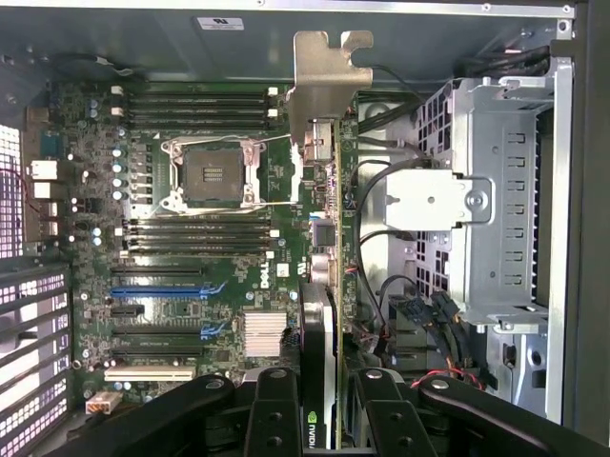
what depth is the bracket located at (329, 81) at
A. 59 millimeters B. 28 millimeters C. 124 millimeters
C

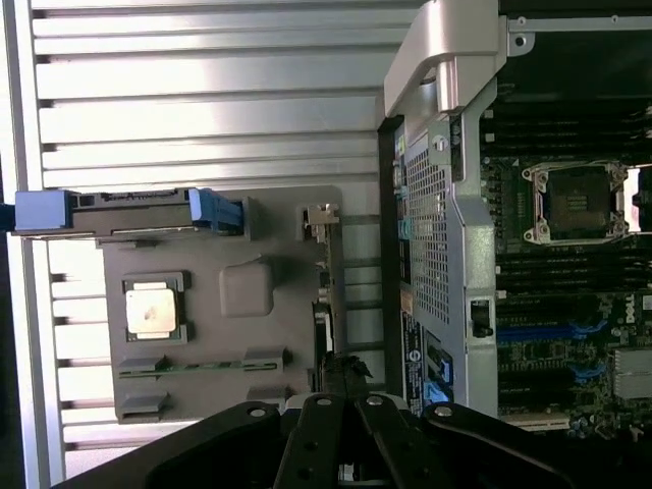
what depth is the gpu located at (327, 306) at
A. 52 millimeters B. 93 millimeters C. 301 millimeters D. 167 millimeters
C

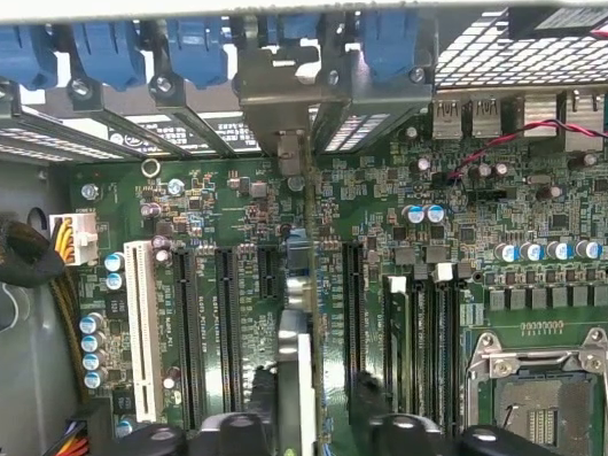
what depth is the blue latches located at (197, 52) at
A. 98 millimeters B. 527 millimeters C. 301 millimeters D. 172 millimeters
A

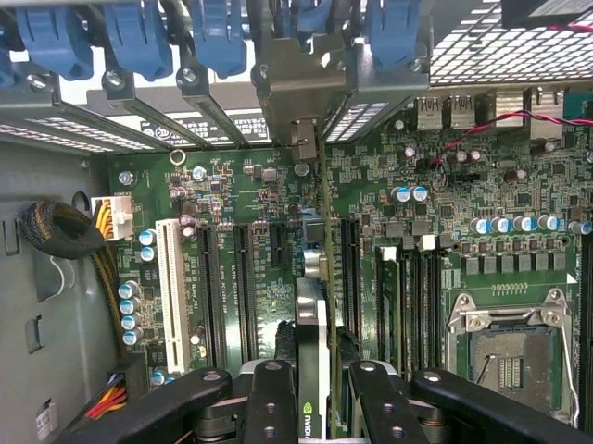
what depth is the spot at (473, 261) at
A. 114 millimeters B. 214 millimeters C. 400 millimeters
B

